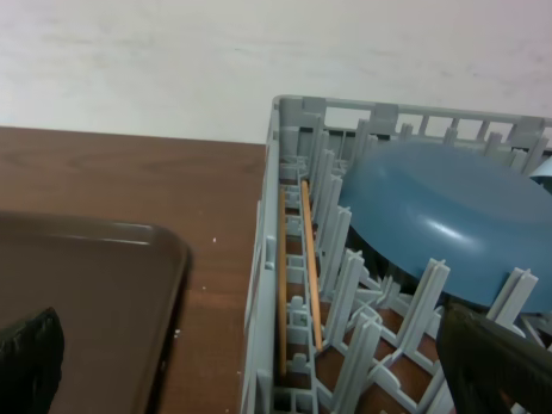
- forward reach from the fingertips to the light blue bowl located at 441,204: 17.9 centimetres
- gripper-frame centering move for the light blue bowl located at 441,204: Right: 14.3 centimetres, then down: 4.8 centimetres
